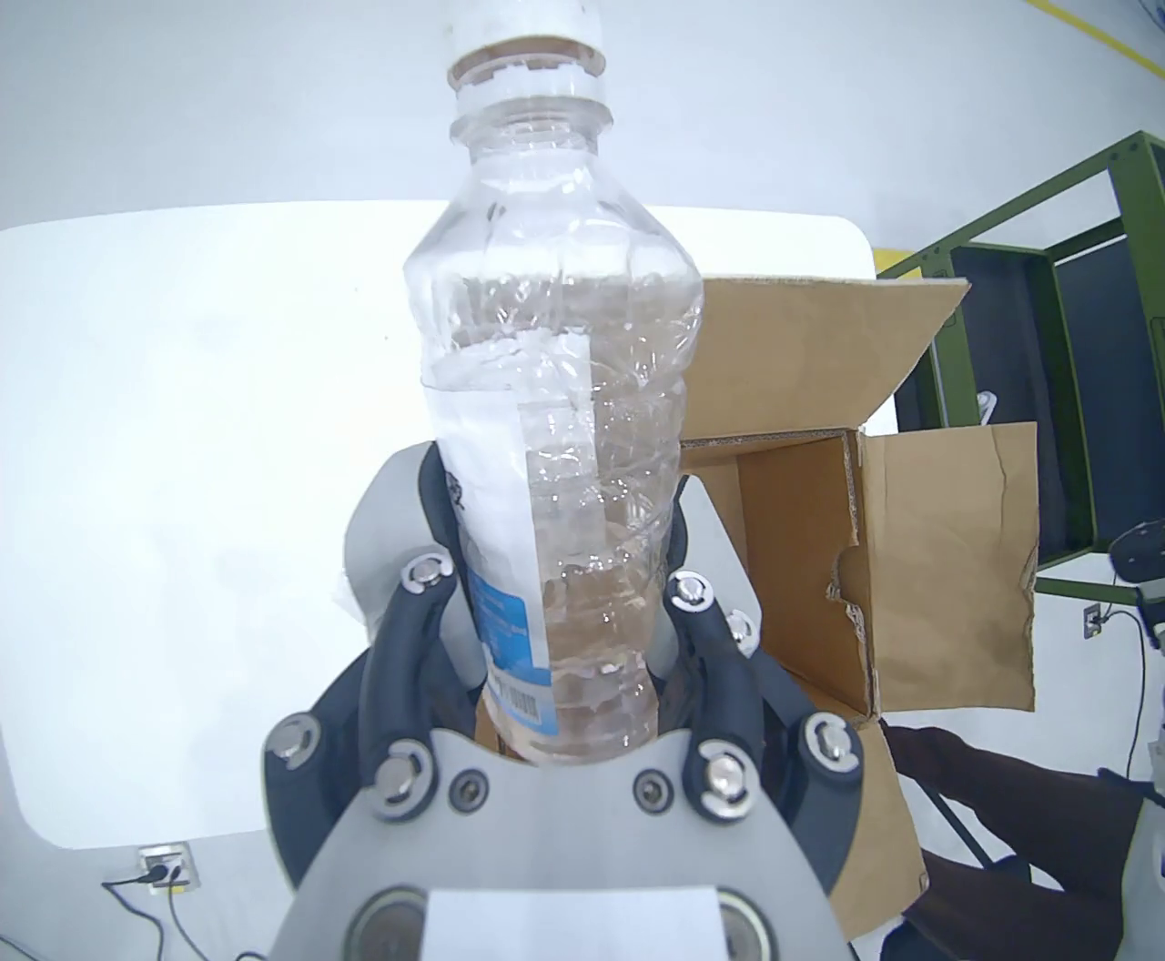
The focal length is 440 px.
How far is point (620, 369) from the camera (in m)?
0.08
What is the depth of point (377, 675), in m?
0.07
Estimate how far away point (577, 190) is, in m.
0.08
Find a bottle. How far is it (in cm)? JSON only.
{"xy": [556, 305], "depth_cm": 7.5}
